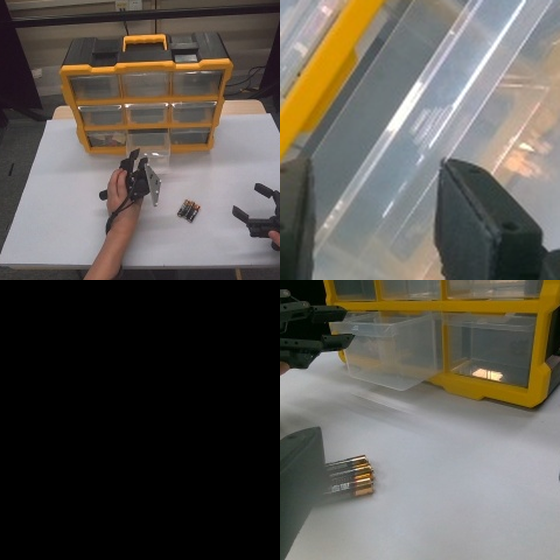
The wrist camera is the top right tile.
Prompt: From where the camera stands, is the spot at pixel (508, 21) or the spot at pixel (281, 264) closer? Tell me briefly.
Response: Going with the spot at pixel (281, 264).

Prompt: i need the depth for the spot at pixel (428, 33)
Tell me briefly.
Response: It's 201 millimetres away.

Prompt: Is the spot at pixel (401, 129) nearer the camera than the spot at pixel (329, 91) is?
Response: yes

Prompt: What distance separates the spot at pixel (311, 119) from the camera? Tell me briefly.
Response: I'd estimate 183 millimetres.

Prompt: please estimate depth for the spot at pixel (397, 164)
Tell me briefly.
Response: 96 millimetres from the camera.

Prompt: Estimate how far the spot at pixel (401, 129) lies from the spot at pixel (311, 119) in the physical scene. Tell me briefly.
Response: It's about 98 millimetres.

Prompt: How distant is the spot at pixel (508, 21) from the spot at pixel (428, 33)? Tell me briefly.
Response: Roughly 104 millimetres.

